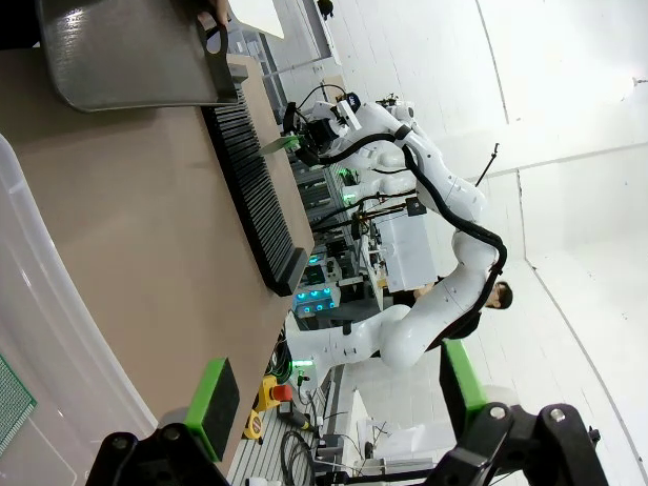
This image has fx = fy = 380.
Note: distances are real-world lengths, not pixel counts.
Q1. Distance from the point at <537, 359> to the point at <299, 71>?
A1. ~383.1 cm

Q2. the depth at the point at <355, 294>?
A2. ~305.1 cm

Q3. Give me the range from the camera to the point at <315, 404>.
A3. ~119.2 cm

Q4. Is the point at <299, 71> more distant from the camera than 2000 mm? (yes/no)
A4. yes

